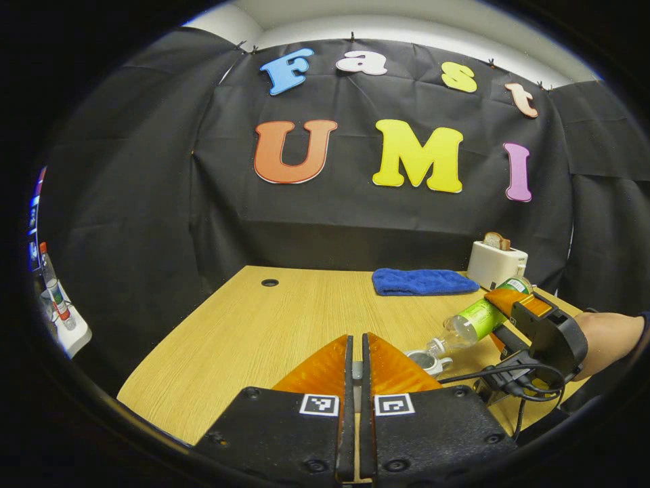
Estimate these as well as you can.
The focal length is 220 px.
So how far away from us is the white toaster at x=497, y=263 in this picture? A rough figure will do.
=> In this image, the depth of the white toaster at x=497, y=263 is roughly 49 cm.
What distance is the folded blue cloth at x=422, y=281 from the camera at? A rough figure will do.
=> From the lens, the folded blue cloth at x=422, y=281 is about 61 cm away.
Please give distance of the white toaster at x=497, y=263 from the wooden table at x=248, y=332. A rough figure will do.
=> A straight line from the white toaster at x=497, y=263 to the wooden table at x=248, y=332 would be 69 cm long.
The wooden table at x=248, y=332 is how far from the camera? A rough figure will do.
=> The distance between the camera and the wooden table at x=248, y=332 comes out to 38 cm.
